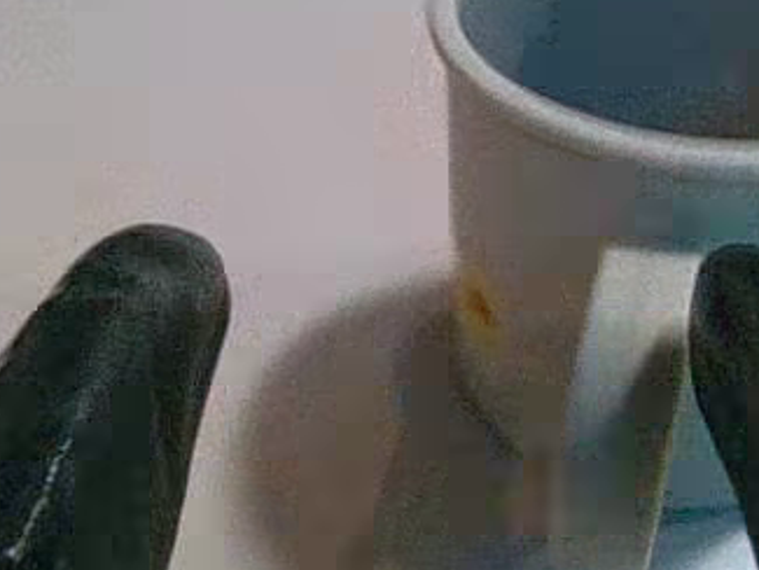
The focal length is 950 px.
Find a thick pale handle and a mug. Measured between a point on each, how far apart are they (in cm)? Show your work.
Thick pale handle: pixel (631, 356), depth ~ 10.6 cm
Mug: pixel (599, 146), depth ~ 11.3 cm
Gap across the image ~ 2.4 cm
Depth gap = 11.3 - 10.6 = 0.7 cm
Total distance = sqrt(gap across the image**2 + depth gap**2) = sqrt(2.4**2 + 0.7**2) = 2.5 cm
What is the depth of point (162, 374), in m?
0.08
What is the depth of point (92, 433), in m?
0.07
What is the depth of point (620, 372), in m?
0.11
